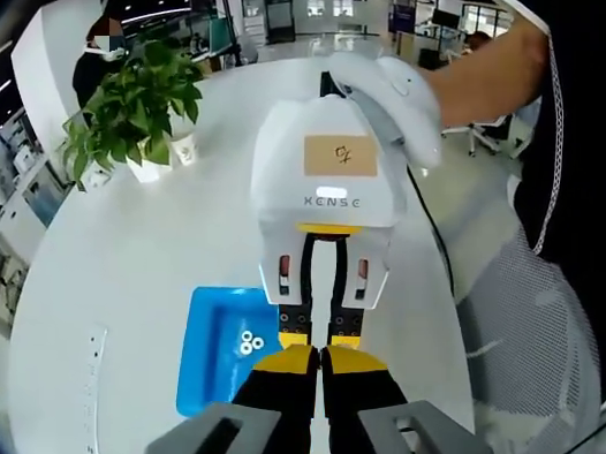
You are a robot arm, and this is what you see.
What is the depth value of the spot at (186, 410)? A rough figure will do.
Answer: About 192 millimeters.
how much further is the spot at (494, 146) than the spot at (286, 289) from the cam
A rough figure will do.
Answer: About 1484 millimeters.
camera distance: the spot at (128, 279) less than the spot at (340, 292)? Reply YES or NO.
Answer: NO.
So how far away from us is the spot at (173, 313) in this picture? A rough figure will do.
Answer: About 321 millimeters.
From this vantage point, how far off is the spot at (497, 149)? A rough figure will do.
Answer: About 1643 millimeters.
